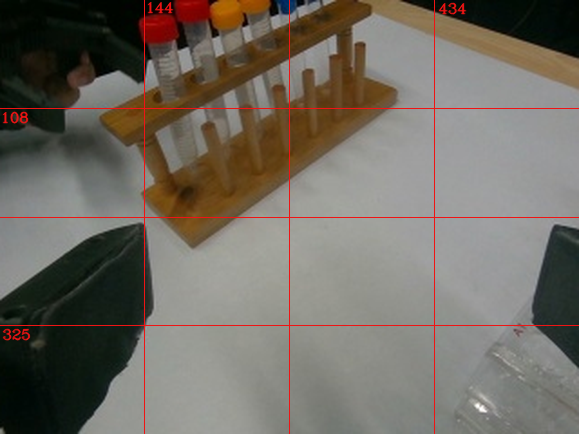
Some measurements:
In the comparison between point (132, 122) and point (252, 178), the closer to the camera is point (132, 122).
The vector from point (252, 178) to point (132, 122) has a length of 9.5 cm.
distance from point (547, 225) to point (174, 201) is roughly 26.1 cm
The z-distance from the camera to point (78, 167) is 36.7 cm.
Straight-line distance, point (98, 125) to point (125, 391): 29.7 cm.
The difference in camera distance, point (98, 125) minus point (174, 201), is 12.0 cm.
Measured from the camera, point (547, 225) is 25.6 cm away.
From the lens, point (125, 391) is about 21.6 cm away.
